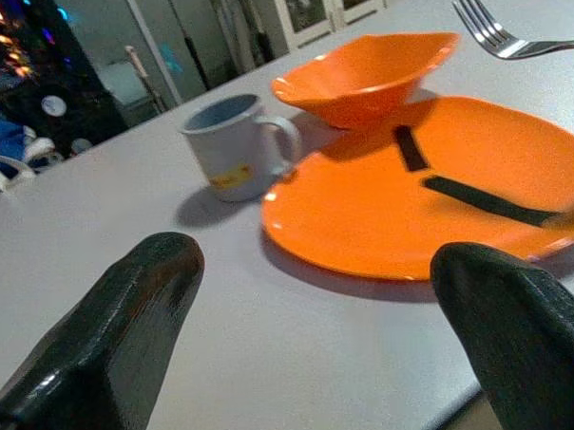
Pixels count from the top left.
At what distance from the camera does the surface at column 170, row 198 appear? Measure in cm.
40.8 centimeters
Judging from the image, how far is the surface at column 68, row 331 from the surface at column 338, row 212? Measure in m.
0.243 meters
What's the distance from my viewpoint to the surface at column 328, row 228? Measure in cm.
27.8 centimeters
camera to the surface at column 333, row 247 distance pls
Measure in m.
0.257 meters
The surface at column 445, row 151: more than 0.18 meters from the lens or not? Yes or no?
yes
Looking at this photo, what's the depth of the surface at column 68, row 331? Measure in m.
0.060 meters
